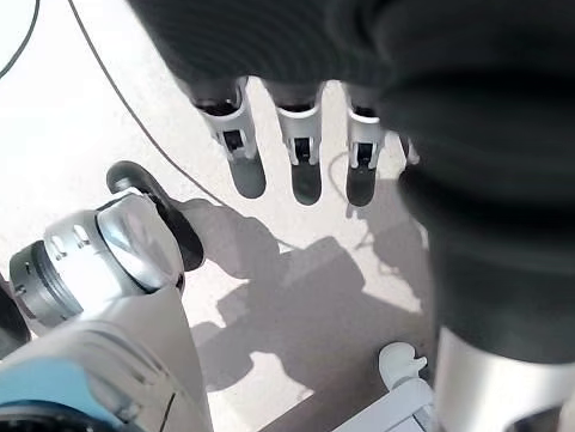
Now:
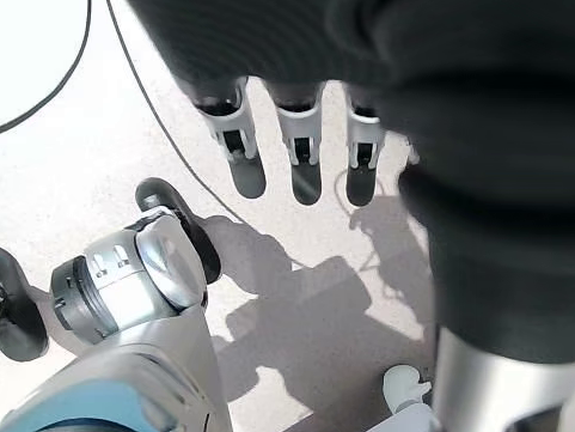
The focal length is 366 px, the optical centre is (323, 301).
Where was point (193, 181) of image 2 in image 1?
[167, 162]
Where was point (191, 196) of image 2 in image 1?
[166, 179]
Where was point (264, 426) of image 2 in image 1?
[262, 411]
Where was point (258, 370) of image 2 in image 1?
[253, 355]
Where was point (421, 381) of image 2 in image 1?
[417, 356]
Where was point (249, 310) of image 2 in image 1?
[238, 295]
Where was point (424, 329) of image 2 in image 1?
[422, 303]
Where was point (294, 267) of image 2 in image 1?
[282, 249]
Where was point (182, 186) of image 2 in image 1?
[154, 168]
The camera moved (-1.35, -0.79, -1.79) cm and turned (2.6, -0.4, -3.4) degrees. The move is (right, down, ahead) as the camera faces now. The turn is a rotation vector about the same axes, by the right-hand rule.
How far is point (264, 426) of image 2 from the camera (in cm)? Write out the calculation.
In image 1: (262, 411)
Lens distortion: small
Without the rotation = (262, 411) rotated by (-2.6, 0.4, 3.4) degrees = (257, 425)
Disparity in x = 257 - 264 = -7 px, too small to triangulate
Depth by eye ≈ 80.9 cm
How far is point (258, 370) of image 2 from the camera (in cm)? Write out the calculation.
In image 1: (253, 355)
Lens distortion: small
Without the rotation = (253, 355) rotated by (-2.6, 0.4, 3.4) degrees = (252, 368)
Disparity in x = 252 - 258 = -6 px, too small to triangulate
Depth by eye ≈ 78.0 cm
